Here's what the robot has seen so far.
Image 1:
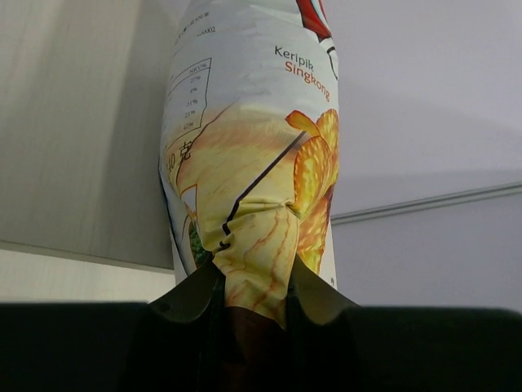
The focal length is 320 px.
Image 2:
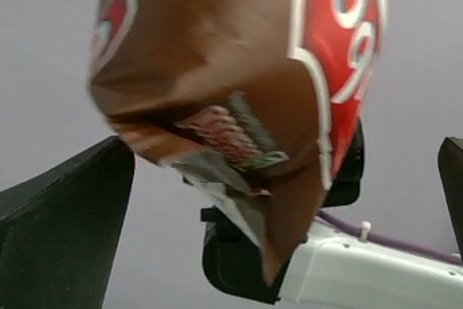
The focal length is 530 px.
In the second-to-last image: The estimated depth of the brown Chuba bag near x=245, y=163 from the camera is 11.8 cm.
